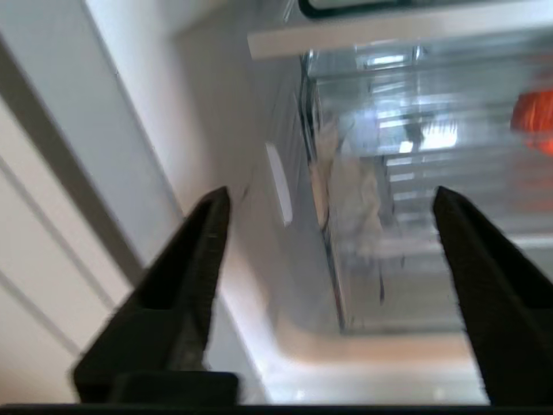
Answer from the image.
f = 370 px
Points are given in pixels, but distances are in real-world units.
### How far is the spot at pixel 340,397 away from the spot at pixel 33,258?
Approx. 17.9 centimeters

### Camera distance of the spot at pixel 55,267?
Approx. 18.0 centimeters

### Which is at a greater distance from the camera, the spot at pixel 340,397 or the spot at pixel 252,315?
The spot at pixel 340,397

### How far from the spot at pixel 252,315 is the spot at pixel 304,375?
Approx. 5.0 centimeters

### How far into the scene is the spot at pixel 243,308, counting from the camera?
Approx. 18.6 centimeters

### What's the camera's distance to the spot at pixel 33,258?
Approx. 17.8 centimeters

